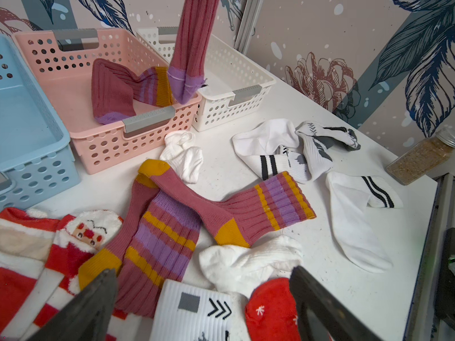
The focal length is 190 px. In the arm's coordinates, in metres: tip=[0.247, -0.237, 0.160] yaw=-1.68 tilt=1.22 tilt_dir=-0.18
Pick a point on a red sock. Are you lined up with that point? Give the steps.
Red sock: pixel (185, 71)
Going straight down, the gripper lands at: (174, 314)
Offset right in the picture ≈ -0.019 m (measured parallel to the ground, though from here the point appears right of the landing spot)
Offset up in the picture ≈ 0.226 m
Picture right, in the arm's axes = (cos(yaw), sin(yaw)) = (cos(-1.68), sin(-1.68)) = (-0.109, -0.994)
Picture up, in the arm's axes = (-sin(yaw), cos(yaw)) = (0.994, -0.109)
Move = offset right × picture right + offset up × picture up = -0.019 × (-0.109, -0.994) + 0.226 × (0.994, -0.109) = (0.227, -0.006) m
Goal = tip + move = (0.247, -0.237) + (0.227, -0.006) = (0.474, -0.243) m
Length of the move = √(0.227² + (-0.006)²) = 0.227 m
Lined up (within 0.02 m)? 0.227 ≥ 0.02, so no
